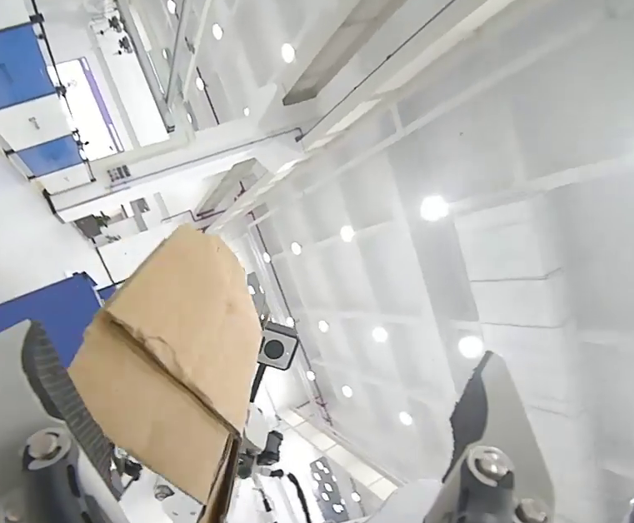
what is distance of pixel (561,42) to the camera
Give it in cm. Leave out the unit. 467.1
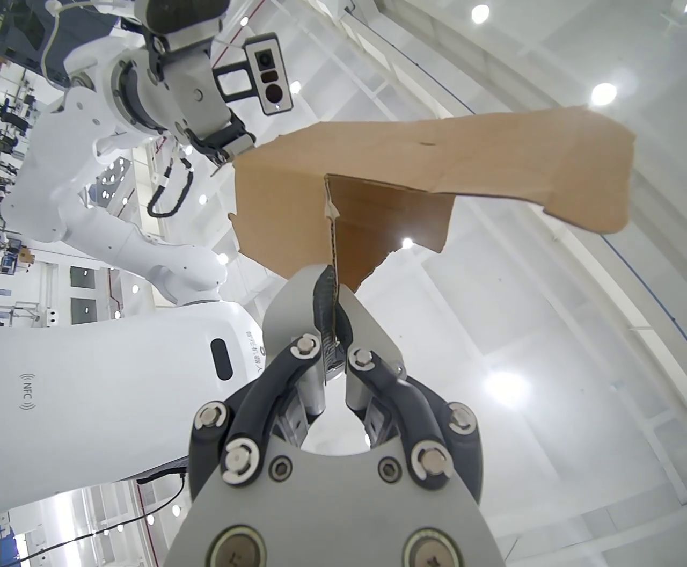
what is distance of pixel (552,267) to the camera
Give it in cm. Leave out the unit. 412.7
